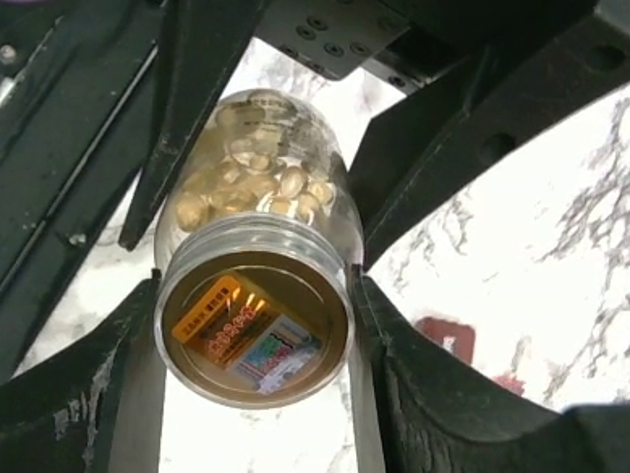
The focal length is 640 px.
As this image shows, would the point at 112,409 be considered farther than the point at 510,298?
No

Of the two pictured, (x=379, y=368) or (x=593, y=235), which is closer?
(x=379, y=368)

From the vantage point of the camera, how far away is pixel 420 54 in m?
0.190

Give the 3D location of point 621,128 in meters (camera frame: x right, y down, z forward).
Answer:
(0.248, -0.088, 0.521)

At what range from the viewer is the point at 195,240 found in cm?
13.2

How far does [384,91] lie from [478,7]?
327mm

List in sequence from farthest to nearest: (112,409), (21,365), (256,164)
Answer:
(21,365) > (256,164) > (112,409)

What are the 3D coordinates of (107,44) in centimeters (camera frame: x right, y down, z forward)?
(-14.2, -13.1, 42.2)

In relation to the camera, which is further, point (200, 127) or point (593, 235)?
point (593, 235)

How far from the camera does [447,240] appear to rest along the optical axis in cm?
46.6

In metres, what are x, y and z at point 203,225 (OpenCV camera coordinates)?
(-0.024, -0.002, 0.134)

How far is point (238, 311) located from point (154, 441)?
0.097ft

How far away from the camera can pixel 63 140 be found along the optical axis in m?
0.407

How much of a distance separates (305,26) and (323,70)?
0.021m

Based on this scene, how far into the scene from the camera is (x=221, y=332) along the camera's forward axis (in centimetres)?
13.1

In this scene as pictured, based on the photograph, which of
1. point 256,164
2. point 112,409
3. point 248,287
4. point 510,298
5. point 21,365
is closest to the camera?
point 112,409

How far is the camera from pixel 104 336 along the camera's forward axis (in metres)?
0.106

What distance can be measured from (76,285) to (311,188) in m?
0.289

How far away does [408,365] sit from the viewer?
3.68 inches

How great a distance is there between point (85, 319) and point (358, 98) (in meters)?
0.244

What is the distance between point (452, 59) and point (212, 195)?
0.082 m

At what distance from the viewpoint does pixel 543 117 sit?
0.486 ft

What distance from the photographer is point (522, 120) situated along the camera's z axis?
0.491ft
